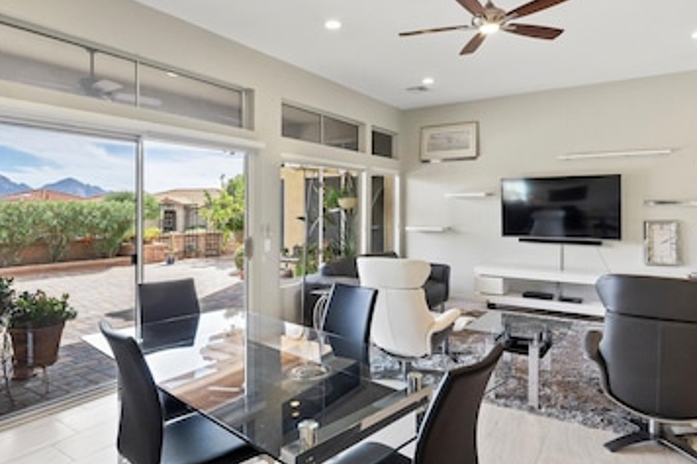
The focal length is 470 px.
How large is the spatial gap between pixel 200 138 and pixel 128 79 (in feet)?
2.46

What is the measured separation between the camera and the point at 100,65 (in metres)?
3.39

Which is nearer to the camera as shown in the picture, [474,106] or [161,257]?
[161,257]

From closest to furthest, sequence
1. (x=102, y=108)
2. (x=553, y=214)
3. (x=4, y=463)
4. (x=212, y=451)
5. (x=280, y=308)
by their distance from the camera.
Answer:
(x=212, y=451) → (x=4, y=463) → (x=102, y=108) → (x=280, y=308) → (x=553, y=214)

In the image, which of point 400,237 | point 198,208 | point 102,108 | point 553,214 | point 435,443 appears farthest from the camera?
point 400,237

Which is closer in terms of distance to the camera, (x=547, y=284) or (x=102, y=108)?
(x=102, y=108)

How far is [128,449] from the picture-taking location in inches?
78.3

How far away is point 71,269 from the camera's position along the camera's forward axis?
11.1 feet

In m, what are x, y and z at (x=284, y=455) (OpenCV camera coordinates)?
(-0.21, 0.70, 1.58)

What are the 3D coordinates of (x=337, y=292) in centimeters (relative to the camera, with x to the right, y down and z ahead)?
(-8, 37, 315)

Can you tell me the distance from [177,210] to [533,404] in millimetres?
3196

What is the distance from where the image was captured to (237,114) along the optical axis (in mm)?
4618

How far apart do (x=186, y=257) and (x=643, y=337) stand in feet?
11.3

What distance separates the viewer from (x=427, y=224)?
7383 millimetres

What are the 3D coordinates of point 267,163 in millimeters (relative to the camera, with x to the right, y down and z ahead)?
(-867, -762, 4859)

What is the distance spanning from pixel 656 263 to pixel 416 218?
10.6 feet

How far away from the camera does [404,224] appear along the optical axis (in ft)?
24.8

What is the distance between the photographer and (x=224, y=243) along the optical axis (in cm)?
460

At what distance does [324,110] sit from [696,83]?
4427 millimetres

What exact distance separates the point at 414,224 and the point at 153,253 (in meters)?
4.52

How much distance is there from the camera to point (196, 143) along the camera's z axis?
4122 mm

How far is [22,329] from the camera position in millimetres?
3216

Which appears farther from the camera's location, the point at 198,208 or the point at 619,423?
the point at 198,208
